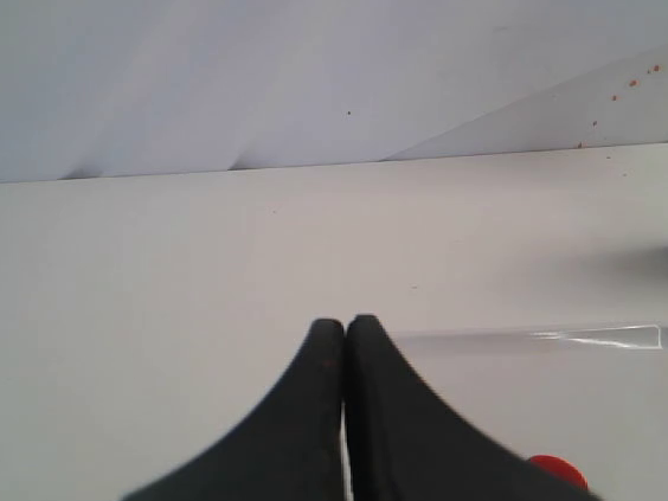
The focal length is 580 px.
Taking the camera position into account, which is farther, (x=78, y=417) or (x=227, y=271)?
(x=227, y=271)

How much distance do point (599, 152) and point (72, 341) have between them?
60.0 centimetres

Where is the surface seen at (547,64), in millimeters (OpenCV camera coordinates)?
(239, -208, 646)

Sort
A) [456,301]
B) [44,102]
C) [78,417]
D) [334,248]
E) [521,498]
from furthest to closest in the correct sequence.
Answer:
[44,102] → [334,248] → [456,301] → [78,417] → [521,498]

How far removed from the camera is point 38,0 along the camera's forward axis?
611 mm

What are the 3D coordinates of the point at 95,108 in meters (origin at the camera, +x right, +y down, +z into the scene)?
(-0.277, -0.165, 0.679)

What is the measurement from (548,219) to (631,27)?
24.6 cm

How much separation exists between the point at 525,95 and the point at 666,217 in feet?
0.681

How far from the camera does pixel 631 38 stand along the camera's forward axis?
0.630m

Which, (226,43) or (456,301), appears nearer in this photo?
(456,301)

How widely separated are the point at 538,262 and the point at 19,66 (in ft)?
1.923

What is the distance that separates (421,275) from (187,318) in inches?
7.78

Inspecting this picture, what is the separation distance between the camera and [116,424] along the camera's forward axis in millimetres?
384

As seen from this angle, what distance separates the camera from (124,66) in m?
0.650

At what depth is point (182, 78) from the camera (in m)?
0.657

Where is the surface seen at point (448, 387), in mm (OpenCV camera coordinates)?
(76, 91, 390)

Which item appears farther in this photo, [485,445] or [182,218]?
[182,218]

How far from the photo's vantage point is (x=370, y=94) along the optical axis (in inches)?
26.18

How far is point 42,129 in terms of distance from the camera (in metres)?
0.695

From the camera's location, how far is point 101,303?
50.1 cm

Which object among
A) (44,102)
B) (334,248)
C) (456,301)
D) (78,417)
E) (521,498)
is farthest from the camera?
(44,102)

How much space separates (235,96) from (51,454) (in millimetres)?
430

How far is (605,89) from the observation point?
2.178 ft
